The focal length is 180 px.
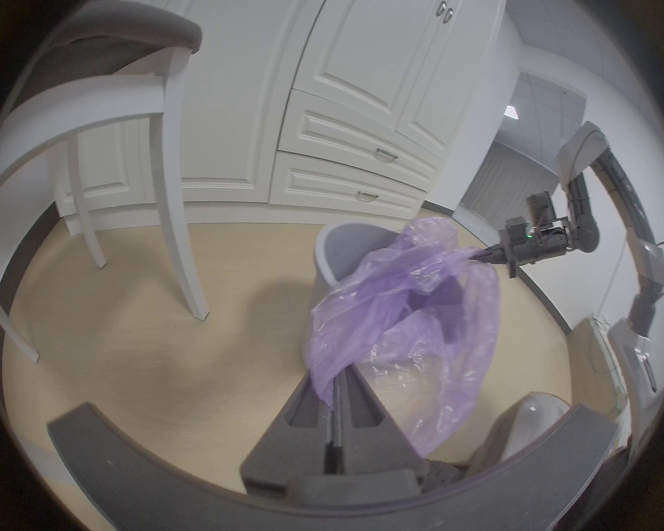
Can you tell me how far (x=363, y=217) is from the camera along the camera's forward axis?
817 millimetres

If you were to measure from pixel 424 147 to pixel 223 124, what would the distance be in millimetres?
763

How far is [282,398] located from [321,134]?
66.5cm

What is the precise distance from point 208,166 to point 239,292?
0.372 meters

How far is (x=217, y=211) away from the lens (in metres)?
0.518

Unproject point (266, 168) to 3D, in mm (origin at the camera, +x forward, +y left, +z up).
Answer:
(488, 199, 299)

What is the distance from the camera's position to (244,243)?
51.3 centimetres

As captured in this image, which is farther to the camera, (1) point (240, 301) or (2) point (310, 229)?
(2) point (310, 229)

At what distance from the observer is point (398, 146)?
0.592 meters

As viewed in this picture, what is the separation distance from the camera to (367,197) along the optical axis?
72.2cm

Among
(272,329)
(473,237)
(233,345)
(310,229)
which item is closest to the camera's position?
(233,345)

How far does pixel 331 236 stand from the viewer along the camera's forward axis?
0.238 metres

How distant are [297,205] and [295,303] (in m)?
0.381

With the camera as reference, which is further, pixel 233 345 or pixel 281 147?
pixel 281 147

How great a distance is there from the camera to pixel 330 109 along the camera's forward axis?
423mm

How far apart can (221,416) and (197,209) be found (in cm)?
56.6

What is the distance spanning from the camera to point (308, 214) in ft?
2.236

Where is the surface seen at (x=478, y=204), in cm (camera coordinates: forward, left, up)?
(426.3, -436.5, 184.8)

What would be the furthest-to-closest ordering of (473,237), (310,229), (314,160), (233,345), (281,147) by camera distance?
(473,237) > (310,229) > (314,160) > (281,147) > (233,345)

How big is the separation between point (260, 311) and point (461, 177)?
2455 mm

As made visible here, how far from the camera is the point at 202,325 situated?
11.69 inches

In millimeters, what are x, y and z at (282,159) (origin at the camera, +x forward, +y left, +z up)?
(487, 151, 326)
